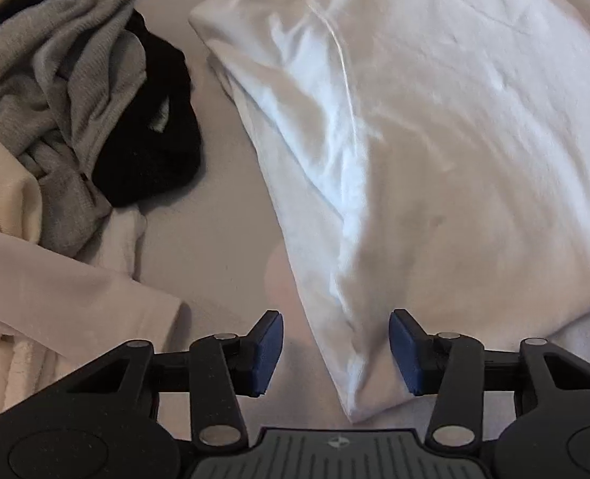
Operator: The point at (x=54, y=134) is it farther from camera than the point at (x=546, y=229)?
Robot: yes
Operator: Estimate the distance from the camera to the point at (x=238, y=43).
Robot: 9.0 inches, roughly.
Operator: How far into the scene is the point at (x=235, y=207), counting from the camera?
Robot: 9.0 inches.
Operator: The point at (x=568, y=62) is how far from the camera?
Robot: 7.5 inches, roughly.
Operator: What distance is the point at (x=271, y=44) from the camera at?
Robot: About 8.8 inches.
Operator: The point at (x=306, y=265) — depth?
Robot: Somewhere near 7.8 inches.
